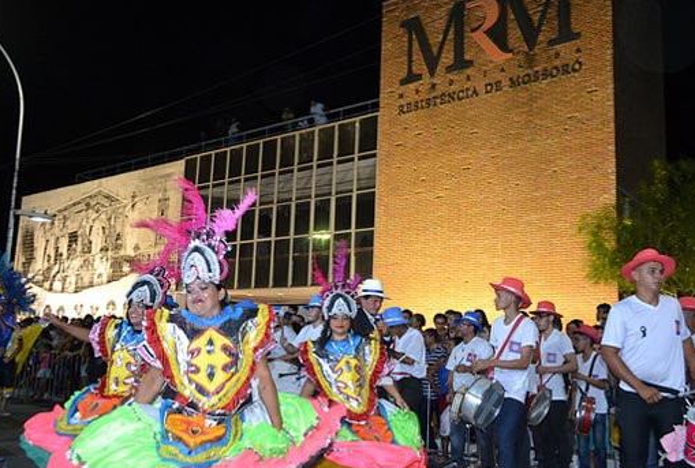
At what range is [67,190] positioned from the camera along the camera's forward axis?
34656 mm

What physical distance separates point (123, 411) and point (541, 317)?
580 centimetres

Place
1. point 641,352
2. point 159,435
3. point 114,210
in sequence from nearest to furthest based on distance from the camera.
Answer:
1. point 159,435
2. point 641,352
3. point 114,210

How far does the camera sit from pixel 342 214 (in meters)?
23.8

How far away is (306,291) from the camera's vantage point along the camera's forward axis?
2422 centimetres

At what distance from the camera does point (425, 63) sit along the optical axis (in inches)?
861

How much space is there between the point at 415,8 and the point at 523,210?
296 inches

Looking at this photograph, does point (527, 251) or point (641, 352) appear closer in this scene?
point (641, 352)

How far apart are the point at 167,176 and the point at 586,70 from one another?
58.0 feet

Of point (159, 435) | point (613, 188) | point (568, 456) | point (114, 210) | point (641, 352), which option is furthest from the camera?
point (114, 210)

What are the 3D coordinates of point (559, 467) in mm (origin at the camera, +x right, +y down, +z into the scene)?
(2459, 2716, 8543)

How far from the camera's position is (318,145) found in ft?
81.6

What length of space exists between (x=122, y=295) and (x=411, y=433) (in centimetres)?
2537

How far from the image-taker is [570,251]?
18.3 metres

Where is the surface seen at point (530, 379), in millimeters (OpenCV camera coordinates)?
(1810, 1448, 7279)

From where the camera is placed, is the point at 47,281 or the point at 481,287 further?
the point at 47,281

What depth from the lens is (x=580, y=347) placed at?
31.7 ft

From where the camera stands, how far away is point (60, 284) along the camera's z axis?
33066 millimetres

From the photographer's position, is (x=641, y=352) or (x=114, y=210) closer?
(x=641, y=352)

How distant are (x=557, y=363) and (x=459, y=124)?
42.3 feet

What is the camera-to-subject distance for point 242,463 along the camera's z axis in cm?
435

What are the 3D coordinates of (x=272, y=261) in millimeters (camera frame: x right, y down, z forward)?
(-2626, 955, 25449)

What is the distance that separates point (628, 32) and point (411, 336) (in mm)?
13795
